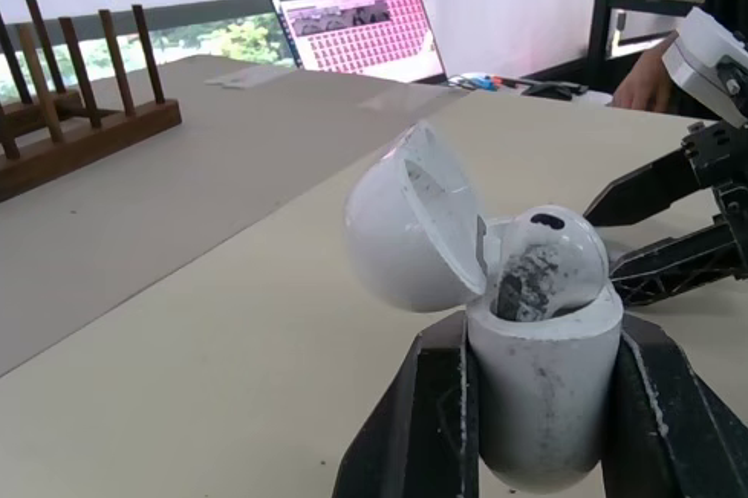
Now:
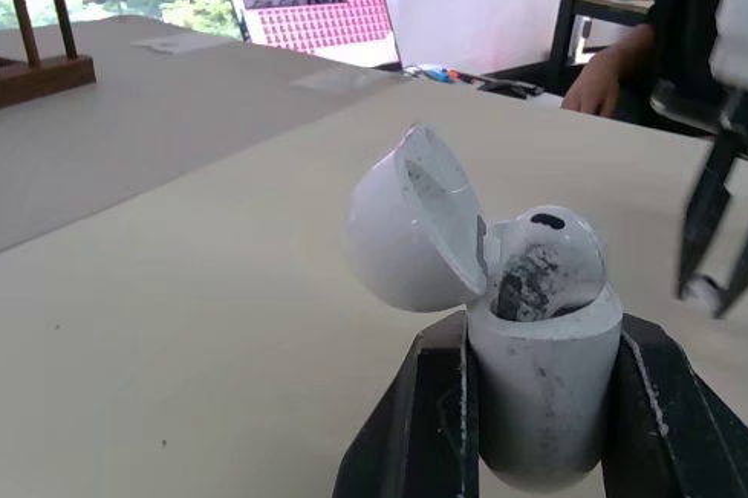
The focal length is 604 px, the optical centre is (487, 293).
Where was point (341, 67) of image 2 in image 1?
[396, 86]
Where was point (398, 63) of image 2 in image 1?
[443, 74]
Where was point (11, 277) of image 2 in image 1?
[151, 316]
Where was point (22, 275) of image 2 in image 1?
[160, 314]
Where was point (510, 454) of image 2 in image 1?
on the gripper
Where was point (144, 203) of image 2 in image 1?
[251, 238]
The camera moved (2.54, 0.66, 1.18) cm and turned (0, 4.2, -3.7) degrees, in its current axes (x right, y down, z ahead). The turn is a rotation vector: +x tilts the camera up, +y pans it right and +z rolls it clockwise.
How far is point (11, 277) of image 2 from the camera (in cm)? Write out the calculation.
Match in image 1: (151, 316)
Lens distortion: too large to triangulate
Depth by eye ≈ 24.1 cm
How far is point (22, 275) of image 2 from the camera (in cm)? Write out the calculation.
Match in image 1: (160, 314)
Lens distortion: too large to triangulate
Depth by eye ≈ 24.2 cm
